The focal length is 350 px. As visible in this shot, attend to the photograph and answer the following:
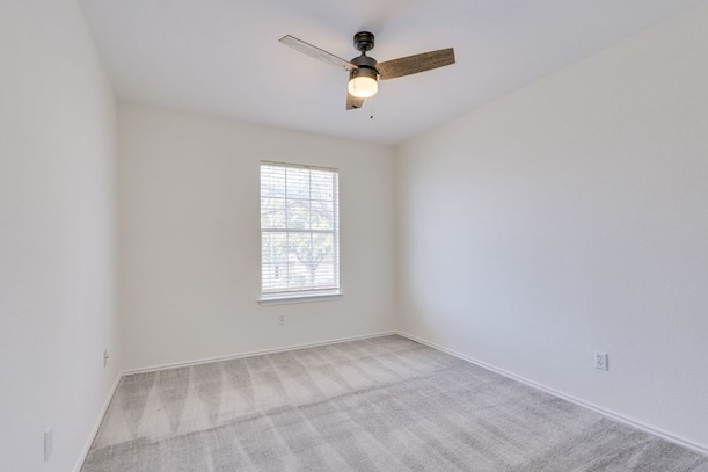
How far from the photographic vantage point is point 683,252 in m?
2.08

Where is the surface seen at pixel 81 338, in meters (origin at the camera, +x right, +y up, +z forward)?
(-1.56, -0.59, 2.04)

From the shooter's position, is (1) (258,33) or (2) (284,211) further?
(2) (284,211)

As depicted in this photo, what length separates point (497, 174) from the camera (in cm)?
330

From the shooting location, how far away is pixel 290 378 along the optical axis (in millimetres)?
3178

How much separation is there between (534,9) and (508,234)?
69.7 inches

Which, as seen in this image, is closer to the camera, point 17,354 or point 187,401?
point 17,354

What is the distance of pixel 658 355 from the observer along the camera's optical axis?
2173 mm

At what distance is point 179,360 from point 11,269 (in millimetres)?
2624

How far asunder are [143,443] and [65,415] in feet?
1.99

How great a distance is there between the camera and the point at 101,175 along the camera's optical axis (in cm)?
263

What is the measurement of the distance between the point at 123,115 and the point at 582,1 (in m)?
3.74

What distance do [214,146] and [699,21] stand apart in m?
3.87

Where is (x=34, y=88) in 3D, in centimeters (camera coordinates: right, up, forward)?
(-126, 58, 142)

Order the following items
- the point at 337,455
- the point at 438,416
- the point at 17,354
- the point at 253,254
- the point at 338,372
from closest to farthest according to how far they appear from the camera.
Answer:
1. the point at 17,354
2. the point at 337,455
3. the point at 438,416
4. the point at 338,372
5. the point at 253,254

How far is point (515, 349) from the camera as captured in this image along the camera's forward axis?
311cm

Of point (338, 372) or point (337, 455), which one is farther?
point (338, 372)

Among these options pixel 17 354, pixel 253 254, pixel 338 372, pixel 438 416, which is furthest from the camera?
pixel 253 254

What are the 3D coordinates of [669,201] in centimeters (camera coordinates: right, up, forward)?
(194, 21, 214)

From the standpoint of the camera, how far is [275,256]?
4043 mm

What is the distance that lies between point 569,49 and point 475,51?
65 cm

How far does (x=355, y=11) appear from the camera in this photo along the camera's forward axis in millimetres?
2055

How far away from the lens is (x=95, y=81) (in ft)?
8.10
